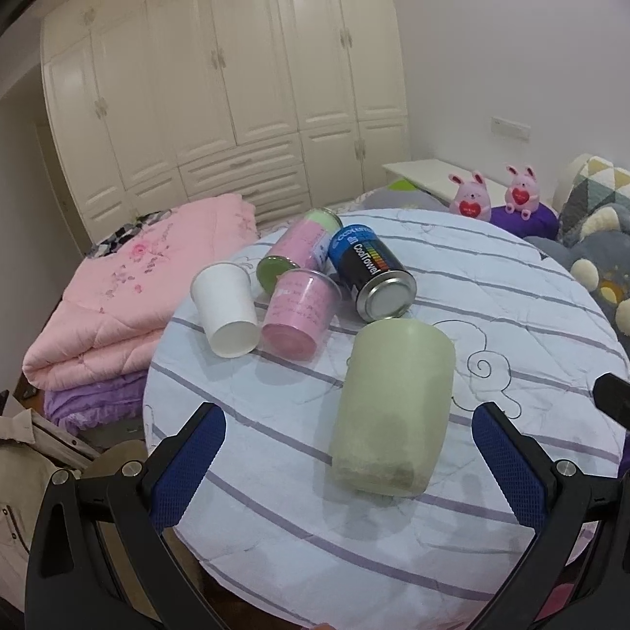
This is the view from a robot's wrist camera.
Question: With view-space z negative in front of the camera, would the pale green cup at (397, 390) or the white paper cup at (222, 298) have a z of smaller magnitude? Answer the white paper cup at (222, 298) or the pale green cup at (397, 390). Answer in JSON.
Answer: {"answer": "the pale green cup"}

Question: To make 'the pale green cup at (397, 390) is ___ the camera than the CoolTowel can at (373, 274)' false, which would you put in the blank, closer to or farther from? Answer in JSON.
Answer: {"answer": "farther from"}

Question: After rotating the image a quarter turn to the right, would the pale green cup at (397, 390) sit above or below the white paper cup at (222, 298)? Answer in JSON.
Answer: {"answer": "below"}

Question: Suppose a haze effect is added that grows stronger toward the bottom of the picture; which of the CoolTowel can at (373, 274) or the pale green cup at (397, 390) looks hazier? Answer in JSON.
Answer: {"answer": "the pale green cup"}

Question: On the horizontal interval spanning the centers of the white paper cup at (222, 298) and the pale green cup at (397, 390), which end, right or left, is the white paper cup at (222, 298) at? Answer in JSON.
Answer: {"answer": "left"}

